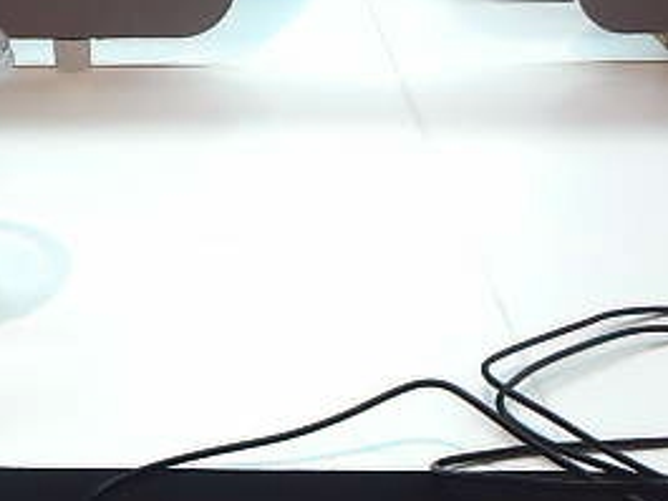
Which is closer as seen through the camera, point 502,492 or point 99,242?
point 502,492

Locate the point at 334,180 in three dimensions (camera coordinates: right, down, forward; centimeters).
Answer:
(0.0, -3.5, 58.2)

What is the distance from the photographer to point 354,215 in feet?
1.782

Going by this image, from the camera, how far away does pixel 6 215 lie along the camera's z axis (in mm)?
526

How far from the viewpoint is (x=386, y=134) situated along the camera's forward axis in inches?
25.14

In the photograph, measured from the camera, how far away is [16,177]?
565 millimetres

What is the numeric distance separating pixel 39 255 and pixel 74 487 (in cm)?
17.4

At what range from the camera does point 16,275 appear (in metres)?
0.476

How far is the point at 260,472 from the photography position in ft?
1.174

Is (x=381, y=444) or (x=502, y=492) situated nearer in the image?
(x=502, y=492)

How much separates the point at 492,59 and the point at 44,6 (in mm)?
287

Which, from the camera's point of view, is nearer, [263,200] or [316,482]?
[316,482]

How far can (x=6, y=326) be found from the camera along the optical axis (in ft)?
1.435

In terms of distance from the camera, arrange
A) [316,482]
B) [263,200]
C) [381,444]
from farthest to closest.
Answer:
[263,200]
[381,444]
[316,482]

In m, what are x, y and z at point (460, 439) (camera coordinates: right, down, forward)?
(0.042, 0.063, 0.391)

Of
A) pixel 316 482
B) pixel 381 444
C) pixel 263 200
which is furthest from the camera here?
pixel 263 200

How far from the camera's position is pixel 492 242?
52.5 cm

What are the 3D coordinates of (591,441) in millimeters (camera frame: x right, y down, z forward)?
(84, 64, 392)

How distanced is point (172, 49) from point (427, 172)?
246 mm

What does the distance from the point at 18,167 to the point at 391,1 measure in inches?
15.57

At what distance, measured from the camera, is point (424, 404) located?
40.8 centimetres

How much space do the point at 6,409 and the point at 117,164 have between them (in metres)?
0.223

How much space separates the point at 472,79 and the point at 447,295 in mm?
279
